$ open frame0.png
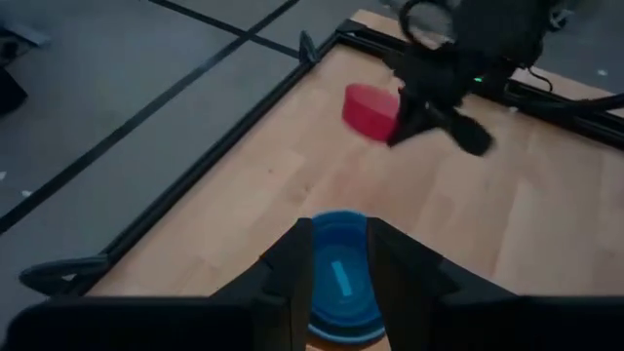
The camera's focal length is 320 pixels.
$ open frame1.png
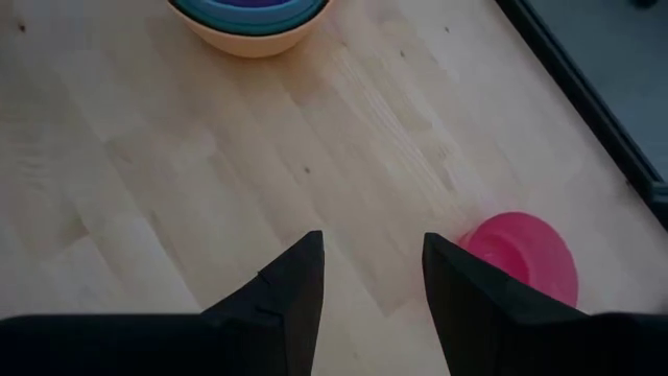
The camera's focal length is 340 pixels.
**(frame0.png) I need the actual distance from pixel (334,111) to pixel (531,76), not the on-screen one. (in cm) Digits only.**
48.4

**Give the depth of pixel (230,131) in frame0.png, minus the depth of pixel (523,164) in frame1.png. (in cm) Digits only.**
18.2

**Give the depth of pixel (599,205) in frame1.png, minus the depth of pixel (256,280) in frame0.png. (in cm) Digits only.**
33.2

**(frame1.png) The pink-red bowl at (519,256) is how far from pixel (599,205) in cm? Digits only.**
15.1

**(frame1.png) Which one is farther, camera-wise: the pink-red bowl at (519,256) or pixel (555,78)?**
pixel (555,78)

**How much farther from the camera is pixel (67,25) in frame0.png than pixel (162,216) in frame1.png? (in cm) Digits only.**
162.9

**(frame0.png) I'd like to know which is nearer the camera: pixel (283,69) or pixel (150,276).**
pixel (150,276)

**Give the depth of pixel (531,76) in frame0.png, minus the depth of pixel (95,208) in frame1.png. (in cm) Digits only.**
43.1

